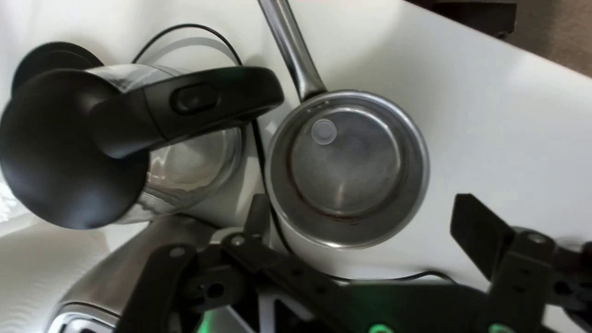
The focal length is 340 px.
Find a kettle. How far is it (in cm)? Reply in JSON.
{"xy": [93, 114], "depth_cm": 21.9}
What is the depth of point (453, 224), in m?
0.161
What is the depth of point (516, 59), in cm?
35.1
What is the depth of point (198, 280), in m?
0.107
